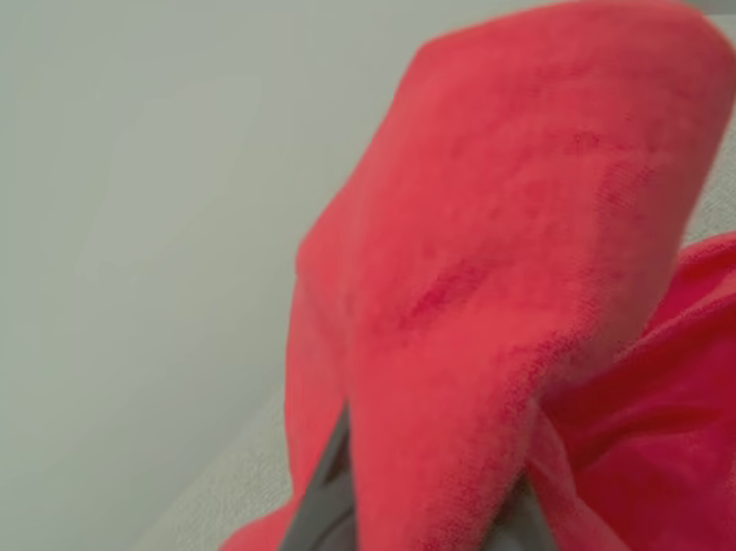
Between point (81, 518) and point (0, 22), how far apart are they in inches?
21.15

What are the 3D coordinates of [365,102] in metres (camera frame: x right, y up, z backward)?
(-0.002, 0.149, -0.603)

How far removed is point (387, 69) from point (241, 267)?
0.735 ft

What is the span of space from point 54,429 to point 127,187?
0.28 m

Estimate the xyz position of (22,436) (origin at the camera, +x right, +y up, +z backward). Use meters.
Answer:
(-0.353, -0.165, -0.696)

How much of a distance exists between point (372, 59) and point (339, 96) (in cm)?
4.1

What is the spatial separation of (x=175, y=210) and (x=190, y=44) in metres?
0.14

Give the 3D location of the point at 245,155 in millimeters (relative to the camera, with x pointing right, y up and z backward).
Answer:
(-105, 102, -600)

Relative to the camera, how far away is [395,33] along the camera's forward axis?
579mm

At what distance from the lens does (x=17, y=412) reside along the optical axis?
68.0 centimetres

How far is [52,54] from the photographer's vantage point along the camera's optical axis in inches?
20.31

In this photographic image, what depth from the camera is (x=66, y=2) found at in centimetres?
50.0

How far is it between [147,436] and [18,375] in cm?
14.2

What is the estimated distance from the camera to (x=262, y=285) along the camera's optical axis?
67.0cm

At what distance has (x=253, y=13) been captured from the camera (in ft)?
1.77

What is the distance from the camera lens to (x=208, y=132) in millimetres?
580

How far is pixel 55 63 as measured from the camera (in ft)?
1.71

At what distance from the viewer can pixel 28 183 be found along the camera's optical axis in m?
0.56
